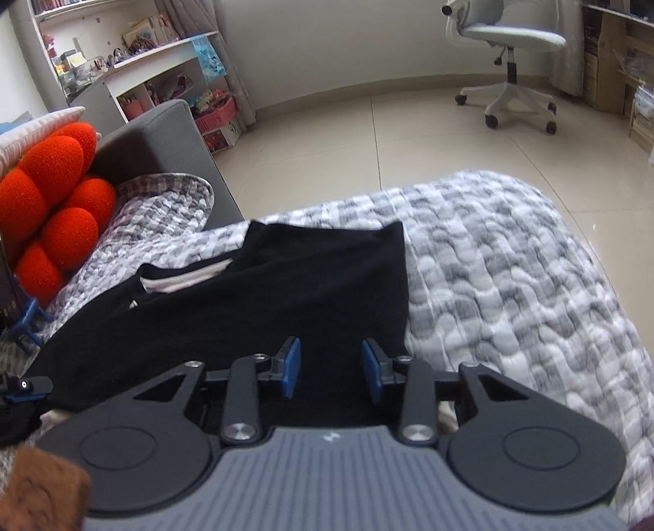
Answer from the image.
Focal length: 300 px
What margin of depth does the spot at pixel column 264, row 77 have over the spot at pixel column 388, row 161? Round it. -> About 21 inches.
Measured from the camera, is the spot at pixel column 524, row 275 farther than the spot at pixel column 257, row 43? Answer yes or no. -> No
If I'm looking through this camera, how far away is the spot at pixel column 155, row 60? Round it. -> Estimated at 36 inches.
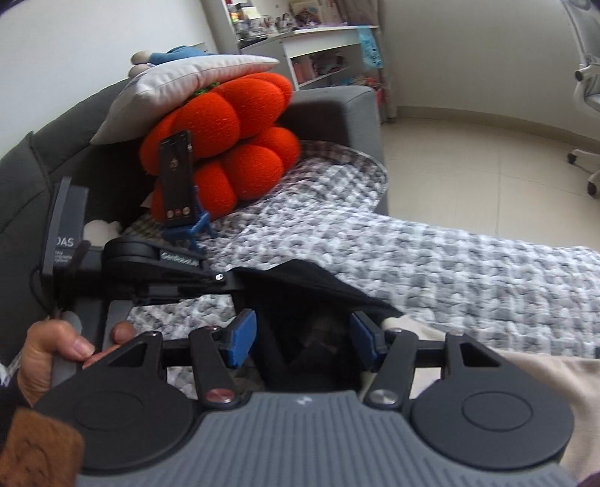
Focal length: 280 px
What margin of depth does the spot at pixel column 414, row 165 have over the spot at pixel column 171, row 260? Round it. -> About 43 inches.
Measured from the camera, is the spot at pixel column 328, row 266 farther than the spot at pixel column 380, row 38? Answer yes or no. -> No
If I'm looking through this camera, how far away is the spot at pixel column 209, row 394? Round it. -> Estimated at 2 inches.
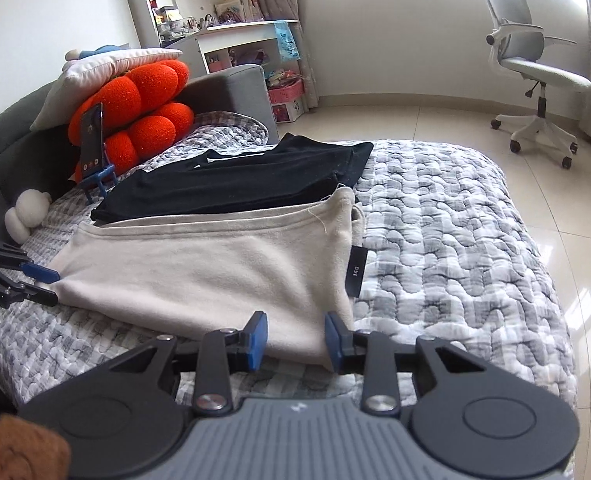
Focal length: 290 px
What margin of depth does the spot at pixel column 293, row 16 have over the spot at pixel column 300, row 436? Round it. -> About 61 inches.
Measured from the camera, is the spot at pixel column 412, row 197 farther than the spot at pixel column 172, row 34? Answer yes or no. -> No
If I'm looking through this camera, how far away is the spot at pixel column 417, row 43? Round it. -> Estimated at 59 inches.
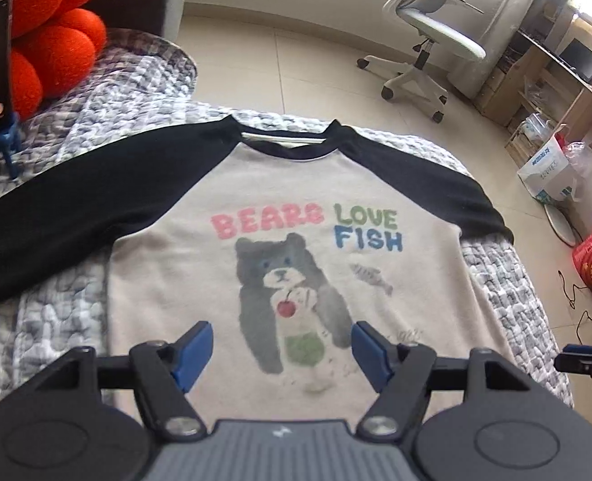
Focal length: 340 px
Measured from the camera, is the spot at pixel column 69, row 203 farther than the spot at pixel column 52, row 335? Answer yes or no. -> Yes
If I'm looking through this camera, how far away is the spot at pixel column 439, row 303? Round it. -> Estimated at 13 inches.
